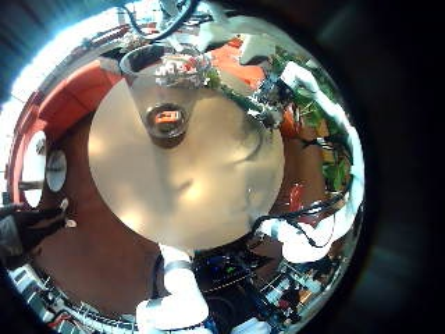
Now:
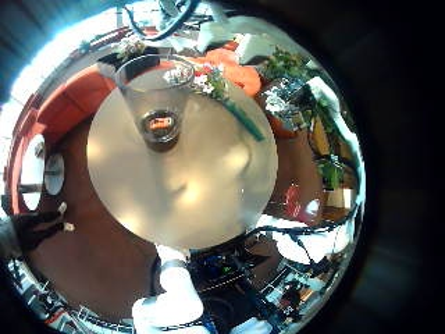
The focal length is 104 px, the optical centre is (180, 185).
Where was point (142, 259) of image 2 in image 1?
[144, 257]
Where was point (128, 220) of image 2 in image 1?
[130, 218]
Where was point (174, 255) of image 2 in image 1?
[178, 256]
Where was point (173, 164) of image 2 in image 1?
[178, 161]
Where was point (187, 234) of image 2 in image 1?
[191, 233]
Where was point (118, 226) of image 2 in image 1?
[120, 224]
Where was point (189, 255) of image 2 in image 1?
[193, 255]
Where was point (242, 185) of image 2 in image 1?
[249, 183]
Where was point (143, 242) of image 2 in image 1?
[146, 241]
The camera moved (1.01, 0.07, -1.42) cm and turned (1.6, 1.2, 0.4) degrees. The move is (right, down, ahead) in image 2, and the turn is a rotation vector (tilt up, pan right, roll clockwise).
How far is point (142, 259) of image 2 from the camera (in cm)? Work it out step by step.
In image 1: (144, 257)
Lens distortion: too large to triangulate
Depth ≈ 99.1 cm
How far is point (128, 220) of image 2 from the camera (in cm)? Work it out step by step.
In image 1: (130, 218)
Lens distortion: too large to triangulate
Depth ≈ 33.1 cm
